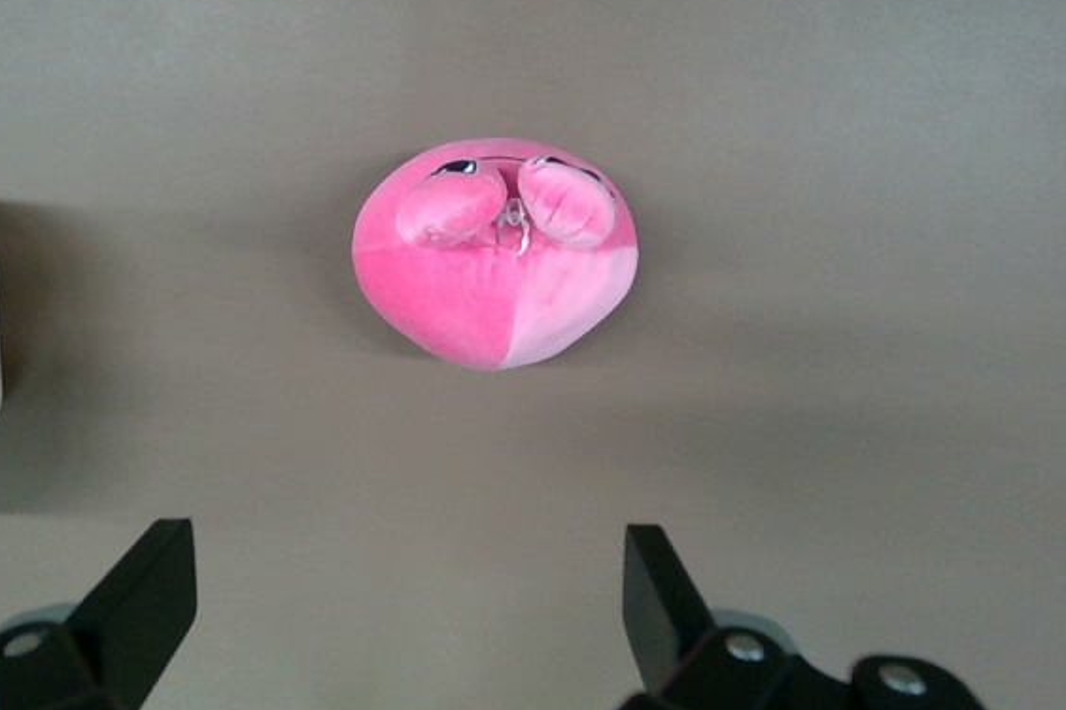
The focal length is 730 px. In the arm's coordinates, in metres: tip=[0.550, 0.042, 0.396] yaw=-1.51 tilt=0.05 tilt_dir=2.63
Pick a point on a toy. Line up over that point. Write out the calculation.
Toy: pixel (490, 265)
Spot straight below the gripper: (455, 309)
Offset right in the image ≈ 0.020 m
Offset up in the image ≈ 0.028 m
Image right, in the arm's axes = (cos(yaw), sin(yaw)) = (cos(-1.51), sin(-1.51)) = (0.061, -0.998)
Image up, in the arm's axes = (-sin(yaw), cos(yaw)) = (0.998, 0.061)
Move = offset right × image right + offset up × image up = 0.020 × (0.061, -0.998) + 0.028 × (0.998, 0.061) = (0.029, -0.018) m
Target = tip + move = (0.550, 0.042) + (0.029, -0.018) = (0.579, 0.024) m
Distance to move = √(0.029² + (-0.018)²) = 0.034 m
Lined up to begin with (within 0.02 m)? 0.034 ≥ 0.02, so no
